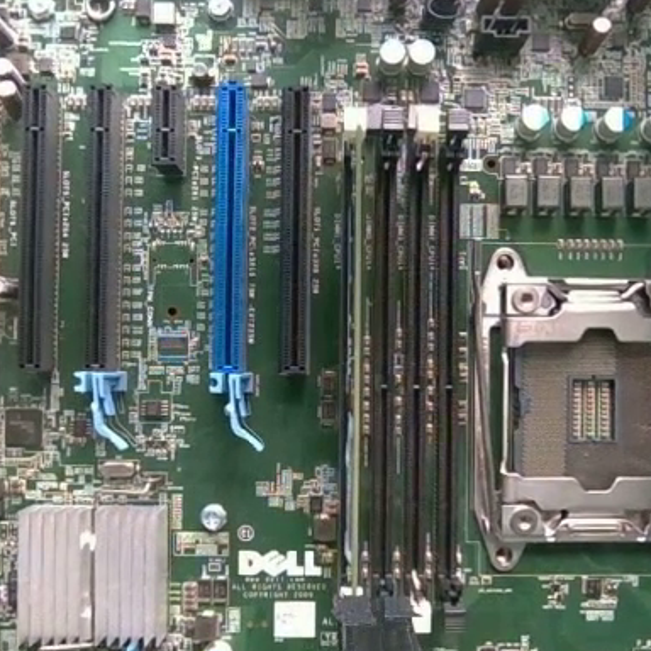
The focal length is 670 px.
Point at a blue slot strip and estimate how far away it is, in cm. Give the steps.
Location: (229, 226)
Edges: (222, 85), (237, 434)
Size in pixels = sqrt((237 - 222)^2 + (434 - 85)^2) = 349 px
Actual size ≈ 10.9 cm
Distance from the camera = focal length * actual size / size in pixels = 670 * 10.9 / 349 = 20.9 cm
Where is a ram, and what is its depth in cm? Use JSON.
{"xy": [353, 361], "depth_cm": 21.5}
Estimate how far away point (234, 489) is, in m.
0.216
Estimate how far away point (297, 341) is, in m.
0.212
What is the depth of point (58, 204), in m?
0.217
